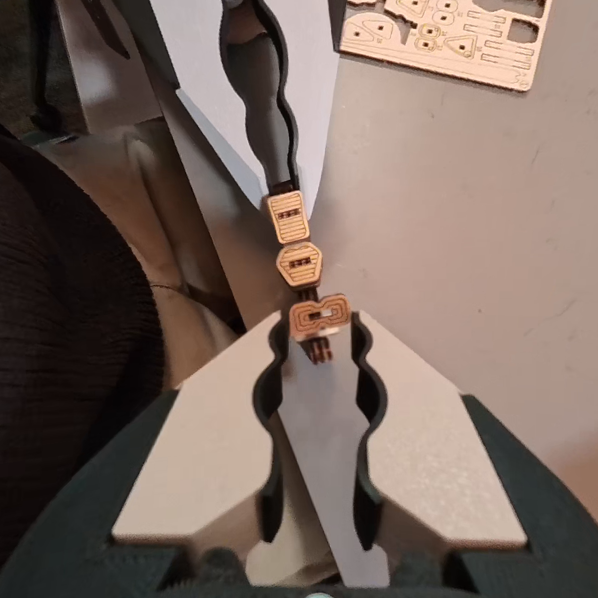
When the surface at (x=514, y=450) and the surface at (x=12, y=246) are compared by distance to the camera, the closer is the surface at (x=514, y=450).
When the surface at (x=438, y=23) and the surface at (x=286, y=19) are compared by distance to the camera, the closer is the surface at (x=286, y=19).
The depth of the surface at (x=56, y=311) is 20cm.
